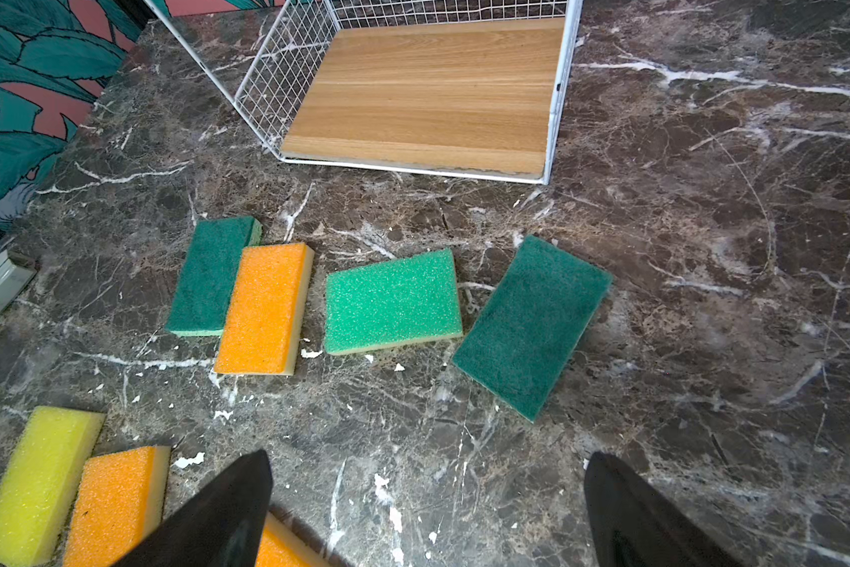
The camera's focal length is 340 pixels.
Scanning sideways across the image, starting from which edge, right or left, would the yellow sponge seen at (x=25, y=517) turn up later?
A) left
B) right
B
Trading the positions of the angled green sponge seen at (x=517, y=348) and the orange sponge seen at (x=266, y=310), which of them, the orange sponge seen at (x=266, y=310) or the angled green sponge seen at (x=517, y=348), moves to the right?
A) the orange sponge
B) the angled green sponge
A
Would the yellow sponge seen at (x=25, y=517) appear on the right or left if this photo were shown unmirrored?
A) right
B) left
B
Sweeping right in the camera image, does the gripper travel toward or away from the orange sponge seen at (x=266, y=310)?
A) away from
B) toward
A
If the gripper slid straight sideways into the angled green sponge seen at (x=517, y=348), which side of the angled green sponge seen at (x=517, y=348), as the camera sees it, would take the hit, right or left?
A) left
B) right
A
